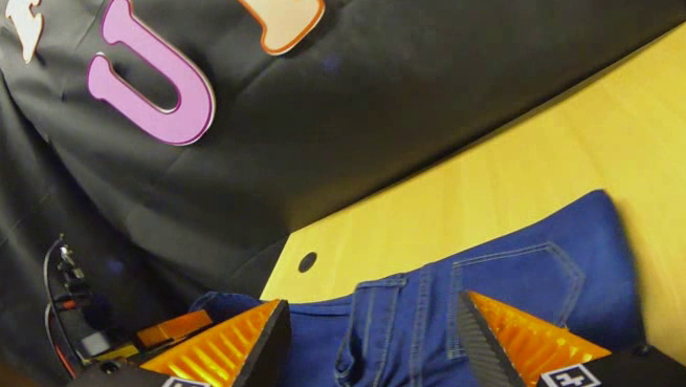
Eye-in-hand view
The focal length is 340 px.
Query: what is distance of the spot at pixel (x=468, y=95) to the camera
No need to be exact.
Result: The depth is 19 inches.
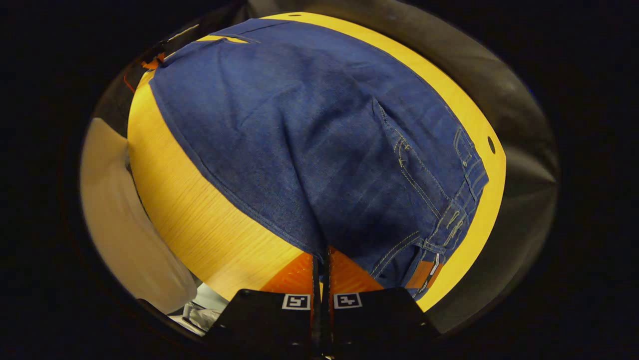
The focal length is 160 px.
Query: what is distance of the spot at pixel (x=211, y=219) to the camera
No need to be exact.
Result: The depth is 5 inches.
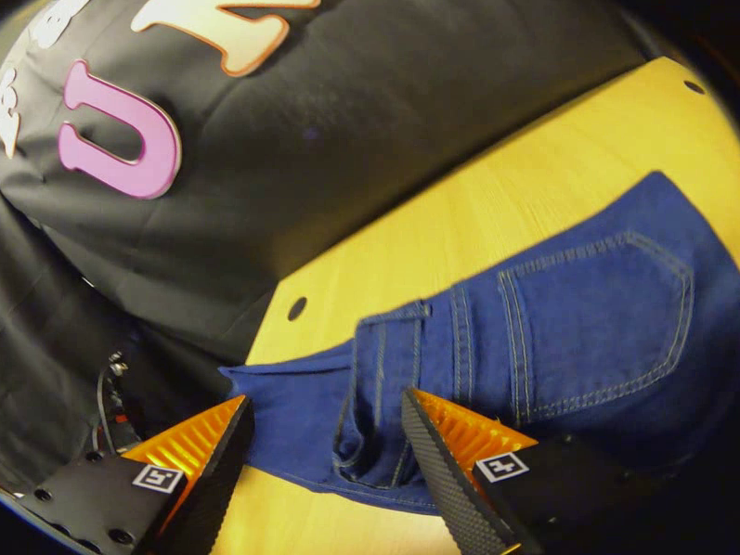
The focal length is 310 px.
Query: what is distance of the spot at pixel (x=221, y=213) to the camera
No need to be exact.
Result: The depth is 18 inches.
